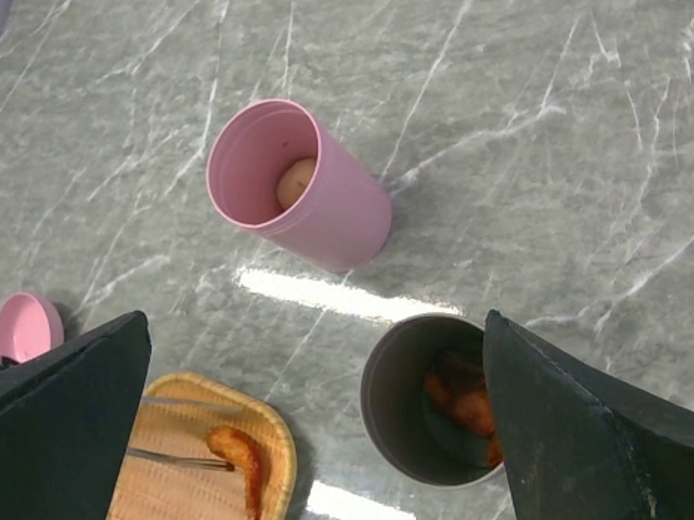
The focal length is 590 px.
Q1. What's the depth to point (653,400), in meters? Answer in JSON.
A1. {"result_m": 0.092}

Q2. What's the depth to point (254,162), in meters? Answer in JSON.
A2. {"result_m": 0.516}

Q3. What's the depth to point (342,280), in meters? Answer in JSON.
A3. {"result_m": 0.572}

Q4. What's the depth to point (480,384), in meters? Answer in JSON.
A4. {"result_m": 0.466}

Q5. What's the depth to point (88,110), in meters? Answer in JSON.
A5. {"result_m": 0.780}

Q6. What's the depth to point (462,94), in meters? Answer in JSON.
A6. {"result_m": 0.569}

